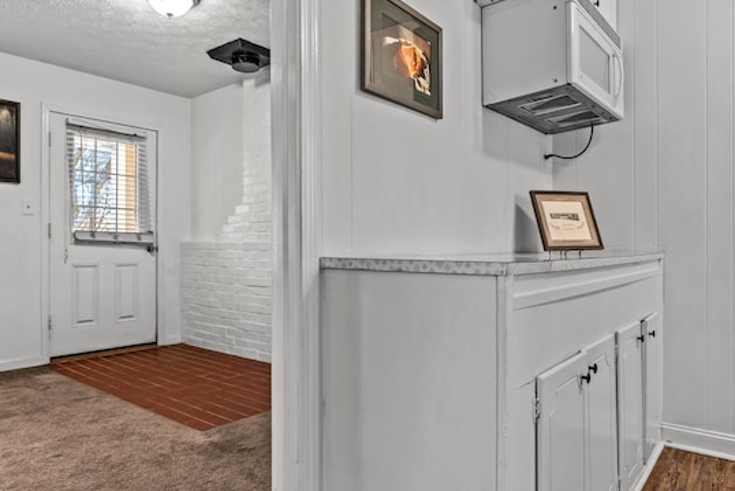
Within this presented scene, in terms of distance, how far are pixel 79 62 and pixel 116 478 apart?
3.40 metres

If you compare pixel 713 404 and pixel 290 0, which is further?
pixel 713 404

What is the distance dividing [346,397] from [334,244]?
411 mm

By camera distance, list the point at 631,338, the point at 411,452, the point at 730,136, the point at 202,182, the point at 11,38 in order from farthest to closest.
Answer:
the point at 202,182
the point at 11,38
the point at 730,136
the point at 631,338
the point at 411,452

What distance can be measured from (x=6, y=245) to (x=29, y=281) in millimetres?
319

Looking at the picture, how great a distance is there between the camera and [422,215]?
175 cm

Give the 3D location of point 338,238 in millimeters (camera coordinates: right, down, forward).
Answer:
(-82, -19, 1426)

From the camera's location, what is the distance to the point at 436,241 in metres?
1.81

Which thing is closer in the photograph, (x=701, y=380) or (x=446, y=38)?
(x=446, y=38)

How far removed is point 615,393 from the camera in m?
1.68

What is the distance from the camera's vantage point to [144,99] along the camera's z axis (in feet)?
15.5

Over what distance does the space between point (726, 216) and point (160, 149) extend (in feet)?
14.5

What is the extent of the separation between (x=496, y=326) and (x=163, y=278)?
173 inches

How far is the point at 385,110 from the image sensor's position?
1.61 metres

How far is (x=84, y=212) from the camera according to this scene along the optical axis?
435cm

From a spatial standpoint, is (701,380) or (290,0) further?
(701,380)

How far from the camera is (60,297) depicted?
13.8ft

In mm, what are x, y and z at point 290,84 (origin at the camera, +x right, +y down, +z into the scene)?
(-203, -423, 1348)

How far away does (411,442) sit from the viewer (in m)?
1.22

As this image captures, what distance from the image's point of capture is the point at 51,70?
13.6ft

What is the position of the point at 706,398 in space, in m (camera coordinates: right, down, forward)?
(1.58, 0.71, 2.37)

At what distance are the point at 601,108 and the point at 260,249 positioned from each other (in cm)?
282

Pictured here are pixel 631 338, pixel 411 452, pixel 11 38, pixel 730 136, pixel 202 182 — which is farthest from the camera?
pixel 202 182
